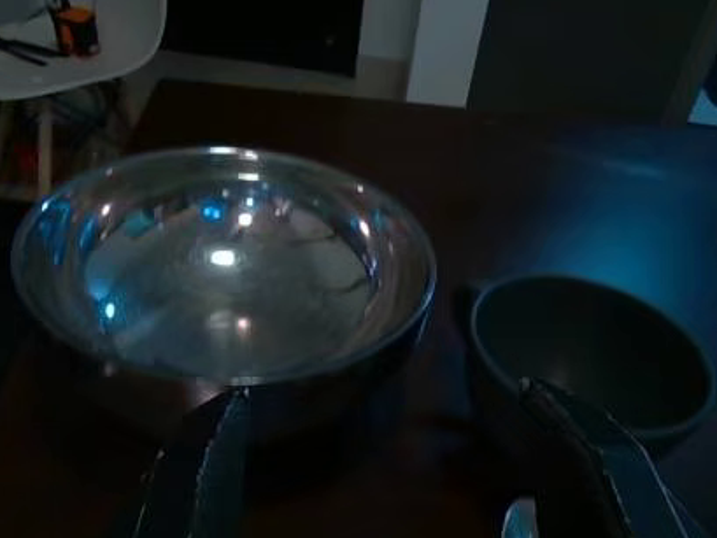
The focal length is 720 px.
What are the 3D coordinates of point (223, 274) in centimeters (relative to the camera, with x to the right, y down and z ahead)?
(-6.7, 0.3, 35.4)

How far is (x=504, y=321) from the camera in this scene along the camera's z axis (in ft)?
1.09

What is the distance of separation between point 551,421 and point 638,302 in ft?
0.84

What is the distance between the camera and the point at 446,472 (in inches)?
11.97

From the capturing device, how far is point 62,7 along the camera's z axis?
4.736 ft

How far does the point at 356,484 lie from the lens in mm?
296

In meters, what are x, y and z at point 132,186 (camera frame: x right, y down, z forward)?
(-0.113, -0.041, 0.356)

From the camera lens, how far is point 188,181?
369 mm

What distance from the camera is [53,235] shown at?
1.042ft

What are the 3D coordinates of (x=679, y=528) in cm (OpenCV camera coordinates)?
(3.3, 2.7, 7.3)

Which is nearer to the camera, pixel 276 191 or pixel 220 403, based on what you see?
pixel 220 403

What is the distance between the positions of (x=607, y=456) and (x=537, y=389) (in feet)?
0.07

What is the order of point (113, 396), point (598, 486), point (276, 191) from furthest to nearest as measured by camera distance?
1. point (276, 191)
2. point (113, 396)
3. point (598, 486)

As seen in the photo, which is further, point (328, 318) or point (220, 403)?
point (328, 318)

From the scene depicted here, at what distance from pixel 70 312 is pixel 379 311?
0.14 meters

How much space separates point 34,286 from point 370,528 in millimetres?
168

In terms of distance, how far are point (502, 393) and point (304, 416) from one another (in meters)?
0.08

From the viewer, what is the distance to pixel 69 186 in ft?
1.10

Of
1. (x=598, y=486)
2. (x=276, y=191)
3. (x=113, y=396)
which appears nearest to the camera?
(x=598, y=486)

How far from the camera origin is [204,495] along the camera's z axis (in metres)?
0.08

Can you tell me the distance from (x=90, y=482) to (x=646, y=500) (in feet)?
0.82

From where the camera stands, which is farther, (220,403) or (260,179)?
(260,179)

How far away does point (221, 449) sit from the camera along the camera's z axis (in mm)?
89
